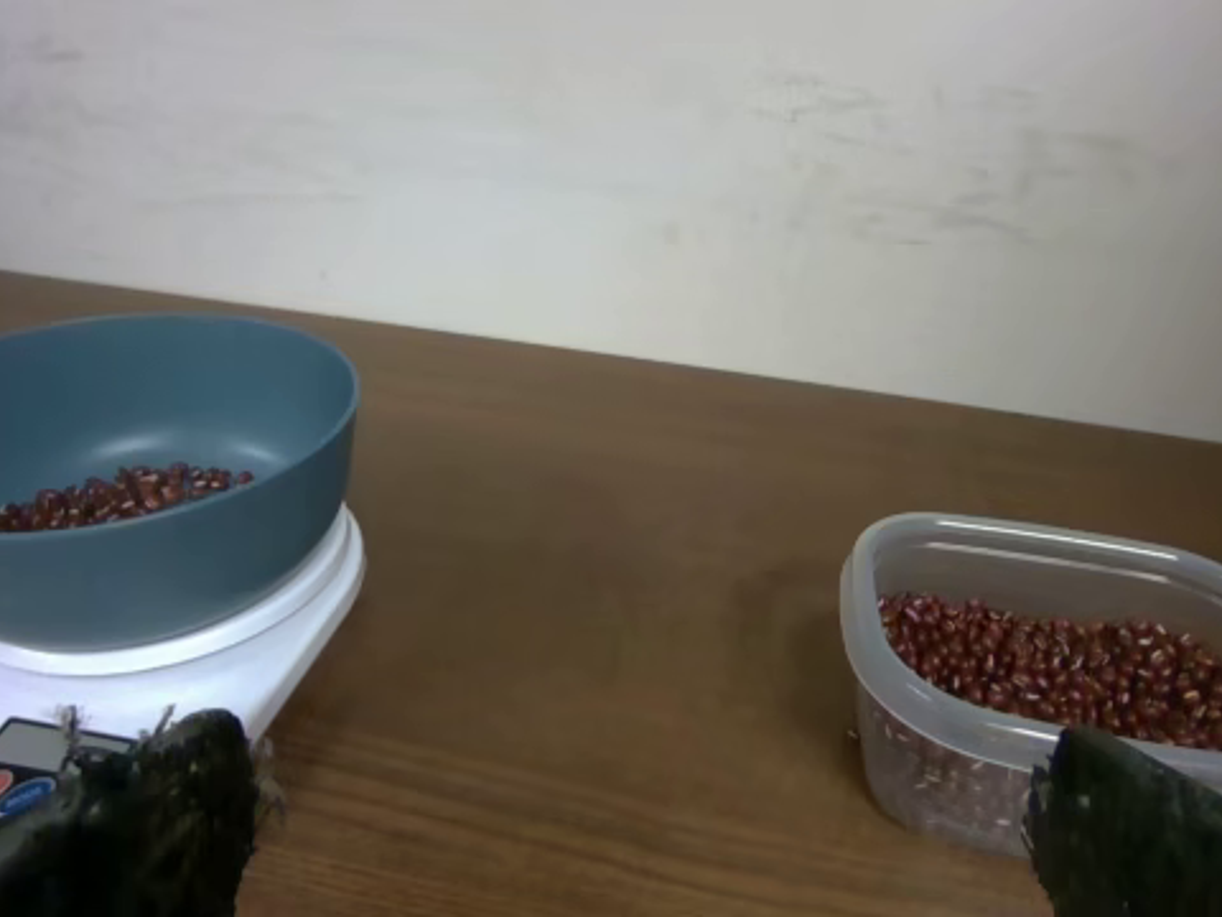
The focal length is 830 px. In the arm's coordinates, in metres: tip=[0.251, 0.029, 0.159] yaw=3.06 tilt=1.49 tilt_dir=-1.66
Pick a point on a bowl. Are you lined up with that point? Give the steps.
Bowl: pixel (8, 419)
Spot straight below the gripper: below the image
Gap right in the image ~ -0.261 m
Gap up in the image ~ 0.235 m
Image right, in the arm's axes = (cos(yaw), sin(yaw)) = (cos(3.06), sin(3.06)) = (-0.997, 0.082)
Image up, in the arm's axes = (-sin(yaw), cos(yaw)) = (-0.082, -0.997)
Move = gap right * image right + gap up * image up = -0.261 * (-0.997, 0.082) + 0.235 * (-0.082, -0.997) = (0.241, -0.256) m
New position = tip + move = (0.251, 0.029) + (0.241, -0.256) = (0.492, -0.227) m
Distance to move = sqrt(0.241**2 + (-0.256)**2) = 0.352 m
Lined up (within 0.02 m)? 0.352 >= 0.02, so no
